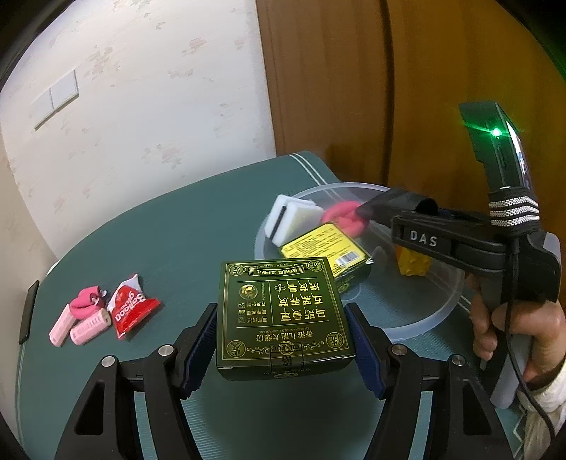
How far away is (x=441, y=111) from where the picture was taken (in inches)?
6.39

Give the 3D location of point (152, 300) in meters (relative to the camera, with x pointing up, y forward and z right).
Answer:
(-0.058, 0.206, -0.144)

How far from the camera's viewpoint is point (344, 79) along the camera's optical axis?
262 millimetres

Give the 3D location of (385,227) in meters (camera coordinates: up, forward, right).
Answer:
(0.027, 0.263, 0.132)

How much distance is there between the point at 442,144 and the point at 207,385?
0.349 metres

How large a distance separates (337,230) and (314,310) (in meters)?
0.118

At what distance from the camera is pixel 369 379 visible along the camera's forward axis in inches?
2.86

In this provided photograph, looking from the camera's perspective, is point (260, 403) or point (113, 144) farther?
point (113, 144)

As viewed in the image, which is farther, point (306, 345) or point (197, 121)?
point (197, 121)

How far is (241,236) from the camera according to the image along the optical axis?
10.84 inches

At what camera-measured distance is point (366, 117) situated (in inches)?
10.64

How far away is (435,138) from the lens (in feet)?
0.624

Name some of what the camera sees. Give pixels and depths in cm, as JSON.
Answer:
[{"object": "dark green box", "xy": [284, 312], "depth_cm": 10.4}]

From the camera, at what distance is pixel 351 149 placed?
1.100 ft

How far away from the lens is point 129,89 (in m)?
0.326

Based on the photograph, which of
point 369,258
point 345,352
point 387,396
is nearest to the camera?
point 387,396

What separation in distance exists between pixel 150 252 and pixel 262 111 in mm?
495

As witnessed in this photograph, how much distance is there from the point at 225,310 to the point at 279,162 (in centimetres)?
31.7
